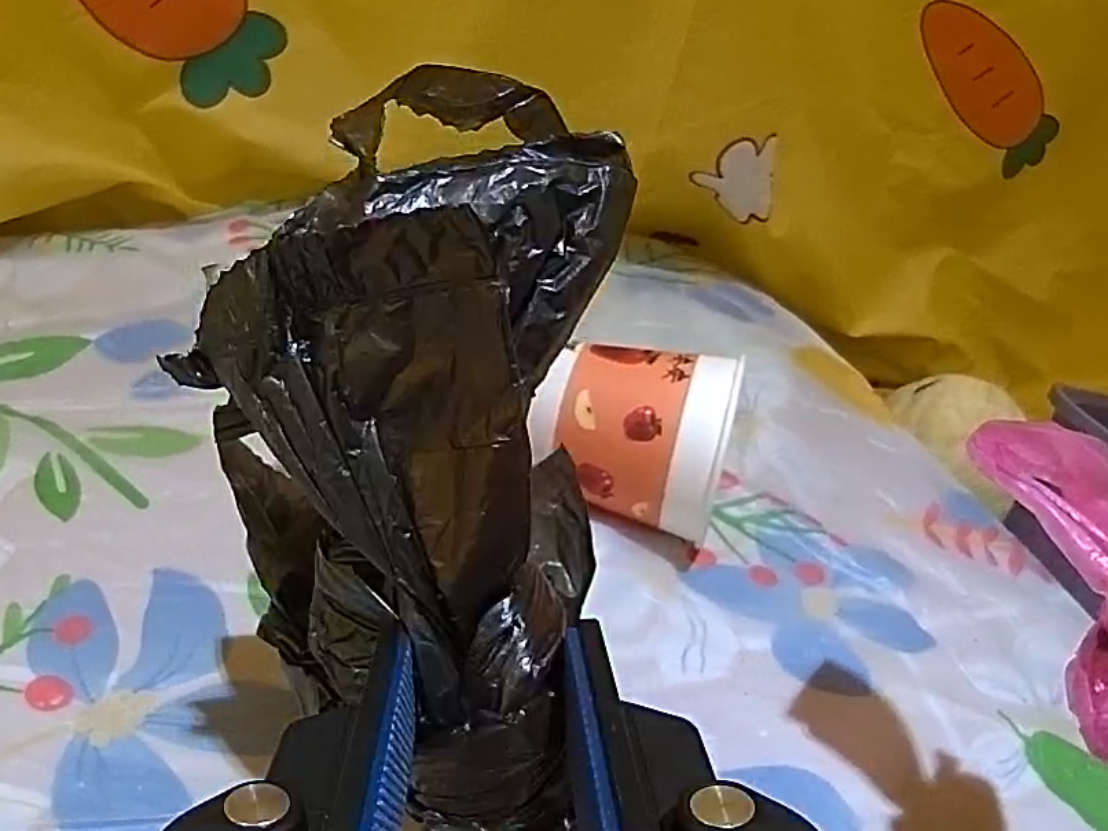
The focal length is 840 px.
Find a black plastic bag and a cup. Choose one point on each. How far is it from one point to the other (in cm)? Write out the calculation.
Black plastic bag: at (397, 322), depth ≈ 11.0 cm
Cup: at (641, 421), depth ≈ 27.9 cm
Gap in the image plane ≈ 6.4 cm
Depth gap = 27.9 - 11.0 = 16.9 cm
Total distance = sqrt(gap in the image plane^2 + depth gap^2) = sqrt(6.4^2 + 16.9^2) = 18.1 cm
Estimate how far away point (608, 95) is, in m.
0.406
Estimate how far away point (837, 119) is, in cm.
48.7
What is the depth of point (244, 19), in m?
0.405
